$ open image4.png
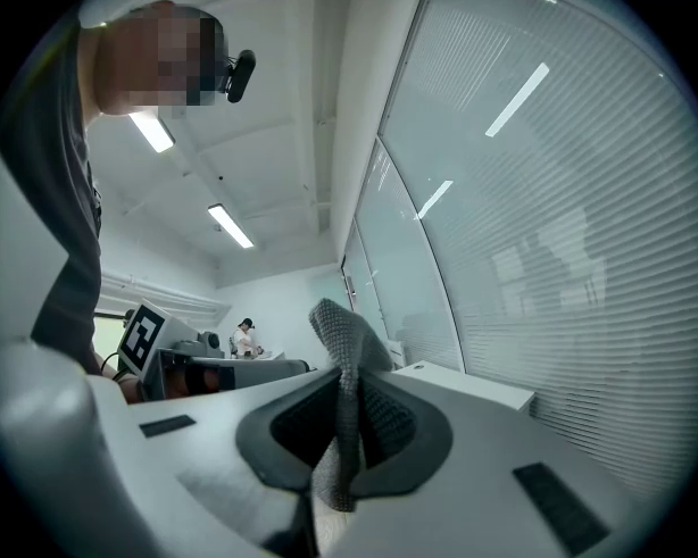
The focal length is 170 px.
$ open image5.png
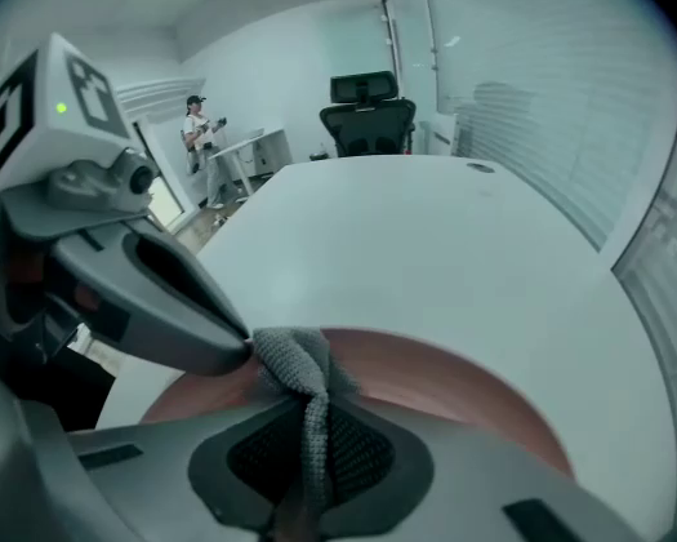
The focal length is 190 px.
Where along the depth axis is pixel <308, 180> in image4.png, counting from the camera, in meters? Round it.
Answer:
2.5 meters
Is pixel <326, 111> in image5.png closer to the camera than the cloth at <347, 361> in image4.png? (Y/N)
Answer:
N
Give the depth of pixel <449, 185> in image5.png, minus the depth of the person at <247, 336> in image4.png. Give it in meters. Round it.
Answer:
-2.8 meters
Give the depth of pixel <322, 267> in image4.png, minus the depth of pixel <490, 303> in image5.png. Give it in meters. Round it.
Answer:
3.8 meters
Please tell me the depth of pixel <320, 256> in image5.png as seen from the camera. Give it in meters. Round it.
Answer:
0.2 meters
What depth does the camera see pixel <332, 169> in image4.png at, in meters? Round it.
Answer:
2.5 meters
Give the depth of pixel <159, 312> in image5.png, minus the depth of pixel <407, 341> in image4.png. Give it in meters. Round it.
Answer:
-1.3 meters
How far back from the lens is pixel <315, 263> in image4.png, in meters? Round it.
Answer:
4.0 meters
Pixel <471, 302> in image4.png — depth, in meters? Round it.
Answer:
0.6 meters
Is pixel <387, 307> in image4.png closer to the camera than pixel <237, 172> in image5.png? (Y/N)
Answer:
Y
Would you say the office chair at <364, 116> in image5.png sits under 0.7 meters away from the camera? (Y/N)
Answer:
N
